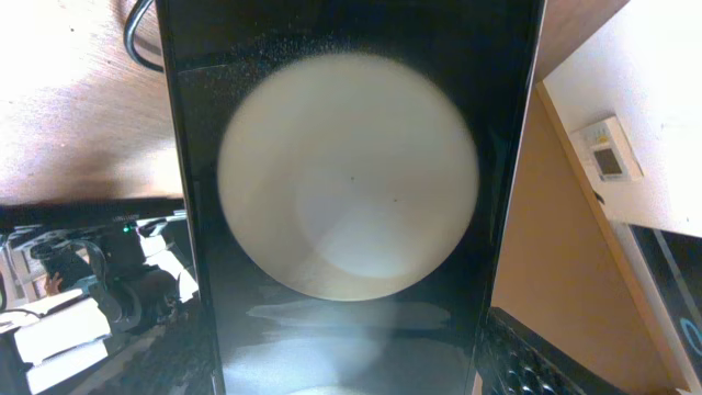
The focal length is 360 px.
Operator: Report the depth value at the point at column 566, row 348. Round it.
Robot: Roughly 0.84 meters.
Operator: the point at column 24, row 180 or the point at column 403, row 213 nearer to camera
Robot: Should be the point at column 403, row 213.
Operator: Now find how far the point at column 403, row 213 is from the point at column 609, row 304. Round it.
Robot: Just about 0.99 meters.
Operator: Can you see whether the point at column 609, row 304 or the point at column 44, row 65 is farther from the camera?
Robot: The point at column 609, row 304 is deeper.
Operator: depth of the point at column 525, row 214
Round it.
Robot: About 0.87 meters.
Operator: Give me the depth of the point at column 566, row 142. Round it.
Robot: I'd estimate 0.86 meters.
Operator: How far apart are the point at column 566, row 348 and the point at column 44, row 65 in real space, point to point? Round it.
Robot: Somewhere around 1.04 meters.
